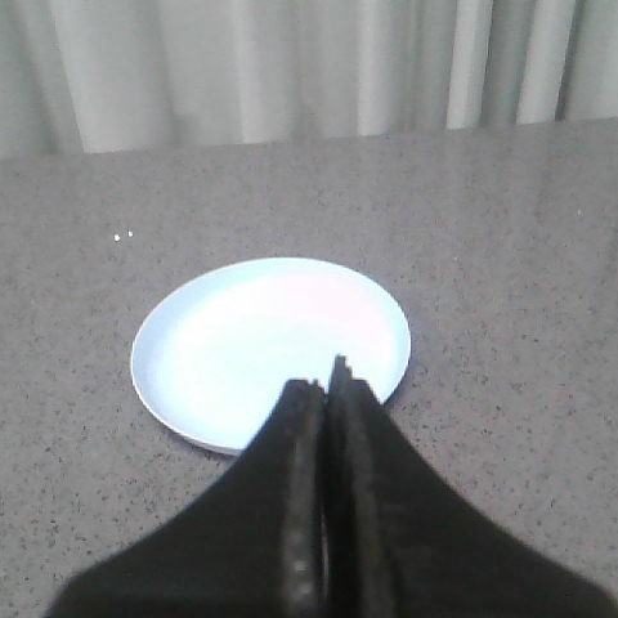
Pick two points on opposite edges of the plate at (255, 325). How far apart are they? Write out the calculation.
Real span: about 18.2 cm
Edge pixels: (138, 393), (395, 301)
Span in the image = sqrt((395 - 138)^2 + (393 - 301)^2) = 273 px
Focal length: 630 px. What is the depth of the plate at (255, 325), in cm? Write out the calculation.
Distance from the camera = focal length * real span / span in the image = 630 * 18.2 / 273 = 42.0 cm
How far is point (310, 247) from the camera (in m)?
0.541
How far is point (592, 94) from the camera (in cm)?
75.2
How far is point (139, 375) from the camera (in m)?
0.401
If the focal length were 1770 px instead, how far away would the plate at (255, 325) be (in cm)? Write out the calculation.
Distance from the camera = focal length * real span / span in the image = 1770 * 18.2 / 273 = 118.0 cm
